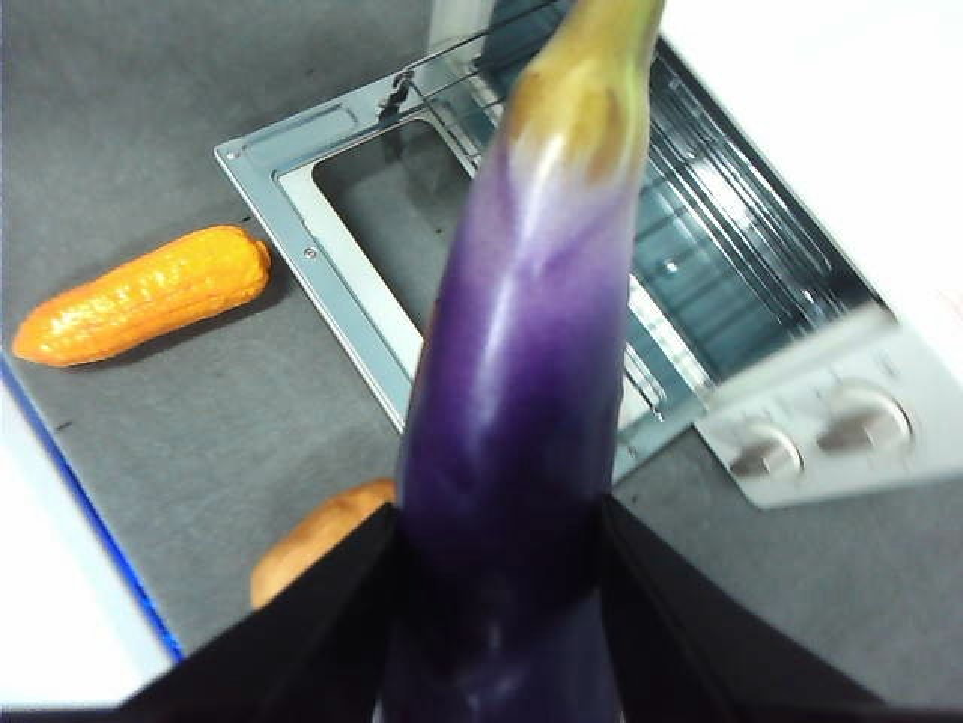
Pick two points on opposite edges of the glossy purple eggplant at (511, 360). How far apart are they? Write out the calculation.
Real size ~ 3.1 cm
Opposite edges: (422, 355), (622, 367)
Size in pixels = sqrt((622 - 422)**2 + (367 - 355)**2) = 200 px
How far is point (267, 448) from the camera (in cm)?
39.2
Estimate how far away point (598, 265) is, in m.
0.097
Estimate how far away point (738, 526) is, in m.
0.442
